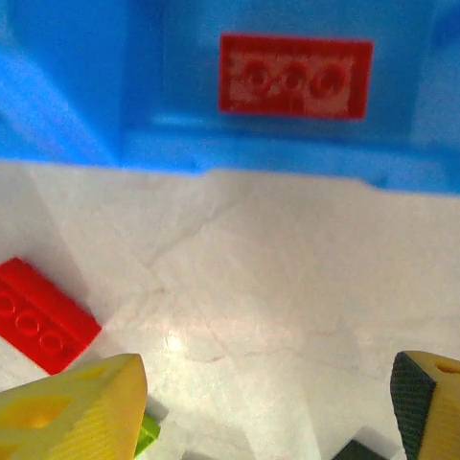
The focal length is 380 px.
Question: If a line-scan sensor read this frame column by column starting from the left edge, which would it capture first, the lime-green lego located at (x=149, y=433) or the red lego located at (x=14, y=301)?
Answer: the red lego

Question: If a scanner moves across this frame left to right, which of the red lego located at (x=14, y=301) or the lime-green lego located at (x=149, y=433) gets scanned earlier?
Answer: the red lego

